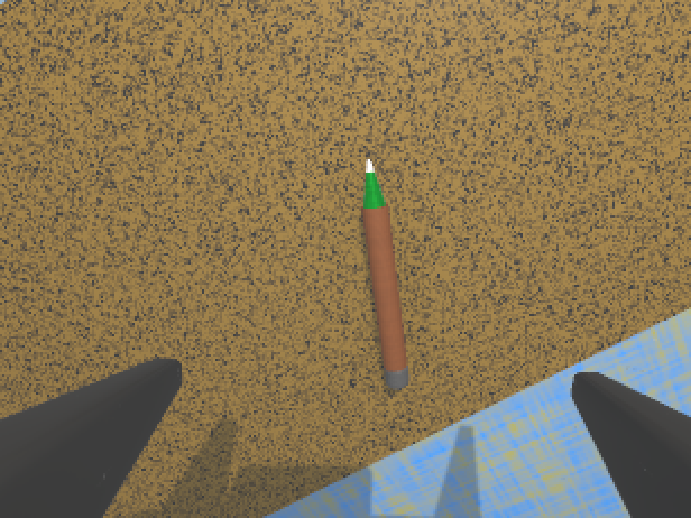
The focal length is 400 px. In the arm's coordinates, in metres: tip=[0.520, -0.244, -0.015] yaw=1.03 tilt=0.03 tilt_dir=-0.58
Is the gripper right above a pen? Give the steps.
Pen: at (384, 281)
Where the gripper would land: (382, 282)
Offset right in the image ≈ 0.001 m
Offset up in the image ≈ 0.001 m
Image right, in the arm's axes = (cos(yaw), sin(yaw)) = (cos(1.03), sin(1.03)) = (0.515, 0.857)
Image up, in the arm's axes = (-sin(yaw), cos(yaw)) = (-0.857, 0.515)
Move = offset right × image right + offset up × image up = 0.001 × (0.515, 0.857) + 0.001 × (-0.857, 0.515) = (0.000, 0.001) m
Target = tip + move = (0.520, -0.244) + (0.000, 0.001) = (0.520, -0.243) m
Length of the move = √(0.000² + 0.001²) = 0.001 m
Lined up (within 0.02 m)? 0.001 < 0.02, so yes
